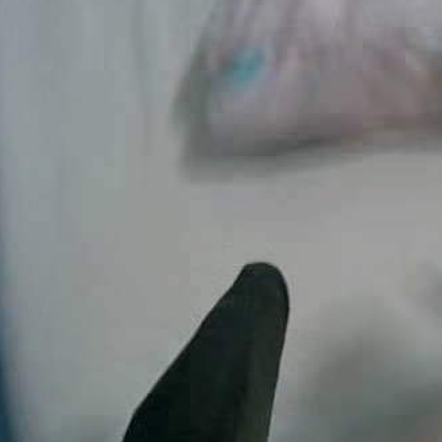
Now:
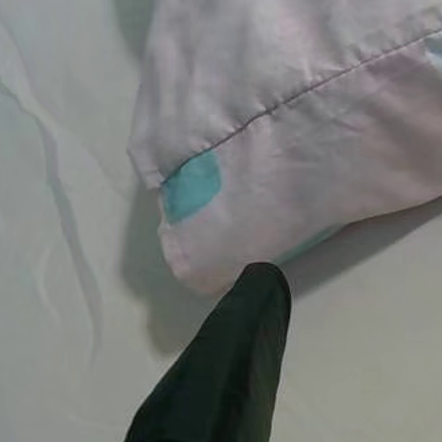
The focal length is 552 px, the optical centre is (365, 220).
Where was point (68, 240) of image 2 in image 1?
[144, 73]
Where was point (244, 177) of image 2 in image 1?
[270, 85]
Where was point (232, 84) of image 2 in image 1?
[281, 24]
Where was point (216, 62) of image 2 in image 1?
[276, 6]
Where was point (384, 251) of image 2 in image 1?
[348, 160]
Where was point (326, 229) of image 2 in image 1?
[311, 134]
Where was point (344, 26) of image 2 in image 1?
[360, 15]
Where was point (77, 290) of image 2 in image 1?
[142, 111]
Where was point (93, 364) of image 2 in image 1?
[142, 163]
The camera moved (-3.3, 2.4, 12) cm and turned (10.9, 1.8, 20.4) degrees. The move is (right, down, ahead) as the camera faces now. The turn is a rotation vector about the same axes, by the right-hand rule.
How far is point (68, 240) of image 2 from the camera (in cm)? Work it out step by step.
Same point in image 1: (144, 73)
Lens distortion: small
With the camera's turn undone = (144, 73) rotated by (-10.9, -1.8, -20.4) degrees = (109, 266)
Shift in x = 109 - 68 = 41 px
Pixels from centre = 109 - 365 = -256 px
Depth = (focal length · move right - pixels from centre · move ahead) / shift = (552 · (-3.3) - (-256) · 12) / 41 = (-1821.6 - (-3072)) / 41 = 1250.4 / 41 = 30.5 cm
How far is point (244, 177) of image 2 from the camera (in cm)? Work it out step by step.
Same point in image 1: (270, 85)
Lens distortion: small
With the camera's turn undone = (270, 85) rotated by (-10.9, -1.8, -20.4) degrees = (232, 233)
Shift in y = 233 - 177 = 56 px
Pixels from centre = 233 - 220 = 13 px
Depth = (focal length · move down - pixels from centre · move ahead) / shift = (552 · 2.4 - 13 · 12) / 56 = (1324.8 - 156) / 56 = 1168.8 / 56 = 20.9 cm
